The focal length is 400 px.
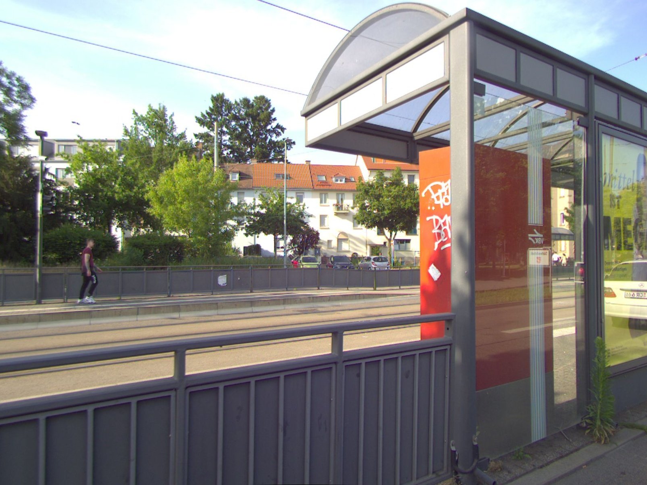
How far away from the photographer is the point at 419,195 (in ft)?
9.44

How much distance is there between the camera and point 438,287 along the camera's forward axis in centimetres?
274

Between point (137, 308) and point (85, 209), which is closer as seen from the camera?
point (137, 308)

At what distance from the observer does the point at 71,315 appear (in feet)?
28.8

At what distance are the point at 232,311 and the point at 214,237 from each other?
14147 mm

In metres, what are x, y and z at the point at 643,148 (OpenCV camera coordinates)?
(2.79, -0.79, 3.62)

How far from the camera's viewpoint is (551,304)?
297 cm

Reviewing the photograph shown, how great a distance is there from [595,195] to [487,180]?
103 cm

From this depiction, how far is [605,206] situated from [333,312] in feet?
25.7

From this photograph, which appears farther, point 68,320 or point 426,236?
point 68,320

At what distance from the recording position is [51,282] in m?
10.9

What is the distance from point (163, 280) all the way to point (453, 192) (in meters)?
11.9

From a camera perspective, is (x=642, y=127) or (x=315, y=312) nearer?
(x=642, y=127)

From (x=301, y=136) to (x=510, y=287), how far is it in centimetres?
209

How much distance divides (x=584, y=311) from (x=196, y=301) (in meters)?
9.09

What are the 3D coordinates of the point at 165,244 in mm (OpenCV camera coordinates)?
(-9173, 129, 22683)

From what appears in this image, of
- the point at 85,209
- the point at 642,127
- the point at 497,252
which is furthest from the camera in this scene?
the point at 85,209

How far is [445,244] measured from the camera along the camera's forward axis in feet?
8.04

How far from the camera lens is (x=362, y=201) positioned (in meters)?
46.0

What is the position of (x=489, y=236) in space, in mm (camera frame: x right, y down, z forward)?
(1087, -35, 2665)

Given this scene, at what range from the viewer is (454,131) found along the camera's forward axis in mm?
2332

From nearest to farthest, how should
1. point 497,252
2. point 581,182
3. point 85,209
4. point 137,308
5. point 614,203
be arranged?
1. point 497,252
2. point 581,182
3. point 614,203
4. point 137,308
5. point 85,209

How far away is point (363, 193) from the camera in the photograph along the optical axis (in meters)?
46.3
